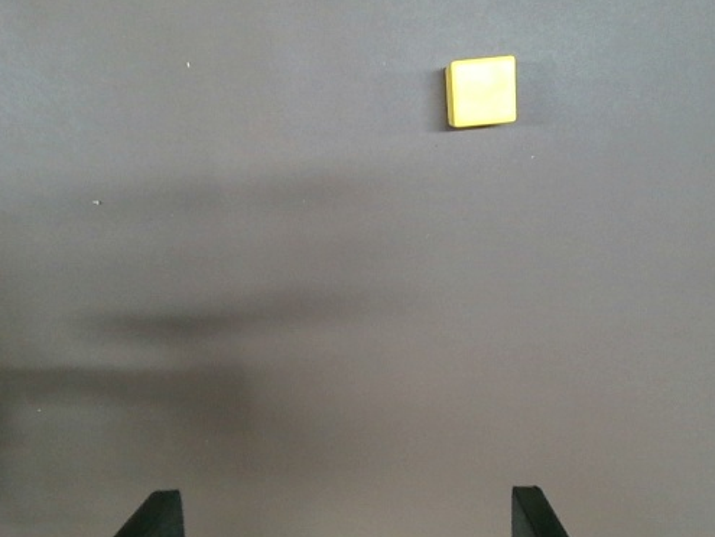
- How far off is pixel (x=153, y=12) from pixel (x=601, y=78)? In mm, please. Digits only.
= 386
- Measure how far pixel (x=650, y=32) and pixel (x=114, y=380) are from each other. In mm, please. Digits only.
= 600
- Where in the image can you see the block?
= (x=483, y=91)
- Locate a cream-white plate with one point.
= Not in this picture.
